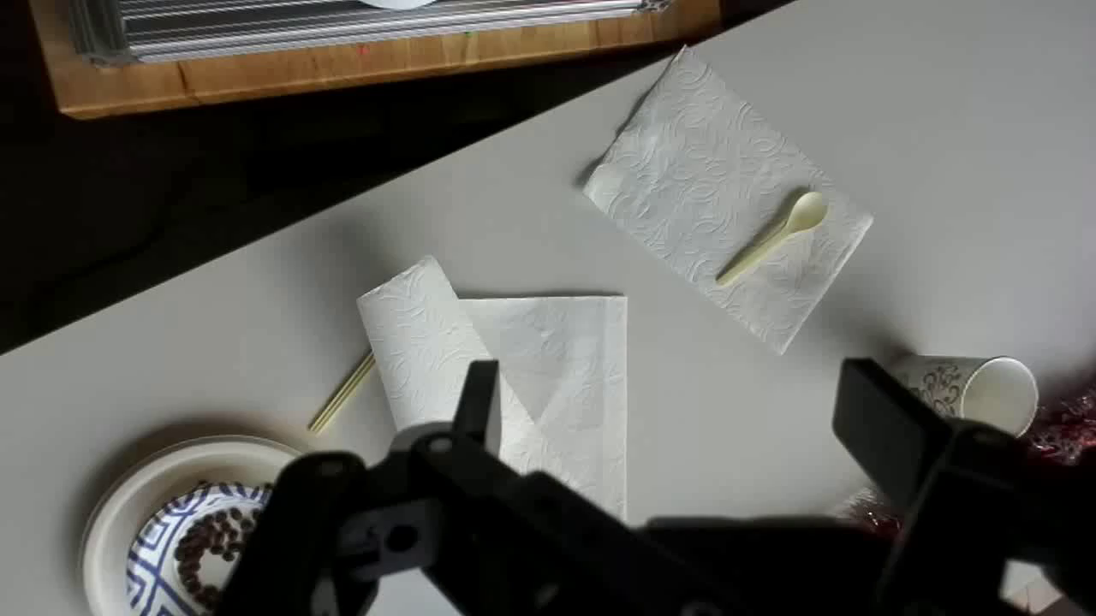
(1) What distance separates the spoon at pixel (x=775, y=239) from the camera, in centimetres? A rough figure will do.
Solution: about 64 cm
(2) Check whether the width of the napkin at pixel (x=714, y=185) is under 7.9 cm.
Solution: nope
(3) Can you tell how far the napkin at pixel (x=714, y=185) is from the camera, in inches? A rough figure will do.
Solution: about 25 in
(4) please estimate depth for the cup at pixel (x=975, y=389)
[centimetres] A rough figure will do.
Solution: about 63 cm
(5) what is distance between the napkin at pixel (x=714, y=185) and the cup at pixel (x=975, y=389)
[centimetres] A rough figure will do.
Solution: about 33 cm
